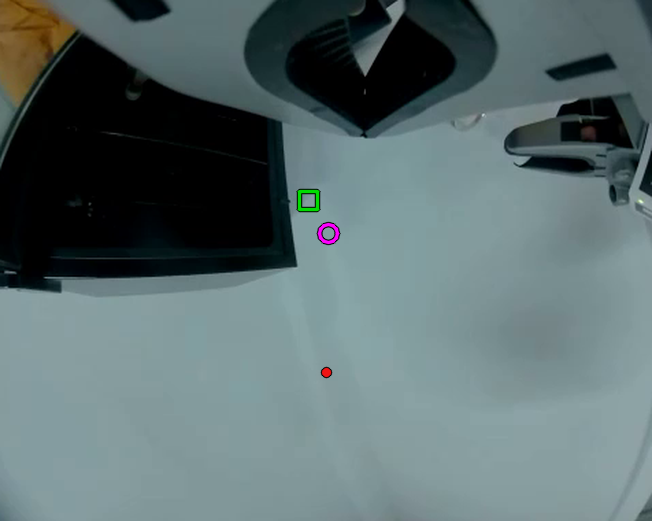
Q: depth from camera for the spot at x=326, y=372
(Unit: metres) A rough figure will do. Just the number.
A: 0.68
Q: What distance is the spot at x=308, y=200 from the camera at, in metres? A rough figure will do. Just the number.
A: 0.76
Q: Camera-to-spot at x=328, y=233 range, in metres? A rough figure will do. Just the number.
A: 0.78
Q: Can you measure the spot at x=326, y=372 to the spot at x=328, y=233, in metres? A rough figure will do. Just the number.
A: 0.49
